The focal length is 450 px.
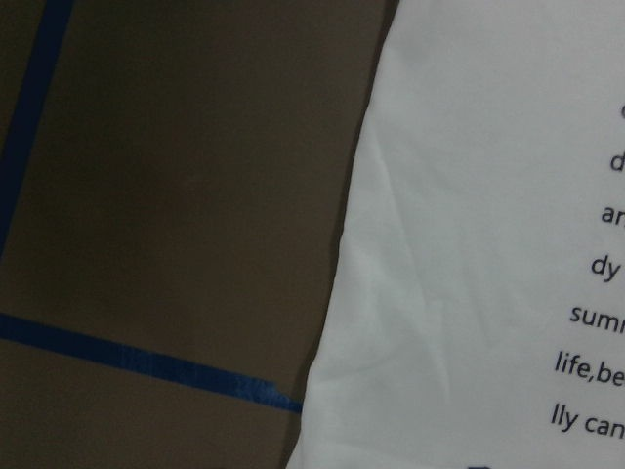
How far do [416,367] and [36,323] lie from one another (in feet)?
0.494

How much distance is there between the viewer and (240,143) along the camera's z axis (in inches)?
7.06

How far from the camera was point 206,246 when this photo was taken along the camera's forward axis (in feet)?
0.594

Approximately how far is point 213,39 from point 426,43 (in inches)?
3.30

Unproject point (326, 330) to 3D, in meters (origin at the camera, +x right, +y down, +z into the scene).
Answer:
(0.005, 0.037, 0.181)

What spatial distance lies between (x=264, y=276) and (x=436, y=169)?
0.265ft

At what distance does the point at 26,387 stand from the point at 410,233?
0.534 ft

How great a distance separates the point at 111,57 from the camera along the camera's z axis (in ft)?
0.570

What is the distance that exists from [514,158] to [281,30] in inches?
4.17

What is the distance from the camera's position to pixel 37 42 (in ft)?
0.559

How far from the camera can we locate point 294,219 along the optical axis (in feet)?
0.600

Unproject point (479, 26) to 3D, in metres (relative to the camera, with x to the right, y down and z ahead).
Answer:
(0.066, -0.084, 0.181)

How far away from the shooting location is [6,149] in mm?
171

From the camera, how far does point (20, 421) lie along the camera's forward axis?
0.178m

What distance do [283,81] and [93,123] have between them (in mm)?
75

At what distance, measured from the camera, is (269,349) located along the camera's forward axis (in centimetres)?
18.5

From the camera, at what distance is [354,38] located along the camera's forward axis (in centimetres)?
18.0

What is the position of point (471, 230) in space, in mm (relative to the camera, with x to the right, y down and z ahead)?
(63, -3, 182)
